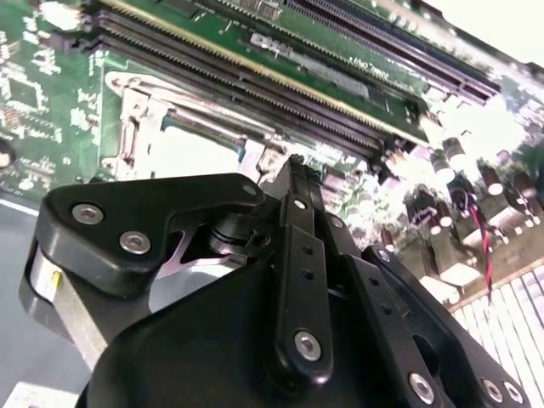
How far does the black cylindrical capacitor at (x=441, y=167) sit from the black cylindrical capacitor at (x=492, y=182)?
~2.5 centimetres.
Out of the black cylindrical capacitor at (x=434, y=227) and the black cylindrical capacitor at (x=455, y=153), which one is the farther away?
The black cylindrical capacitor at (x=434, y=227).
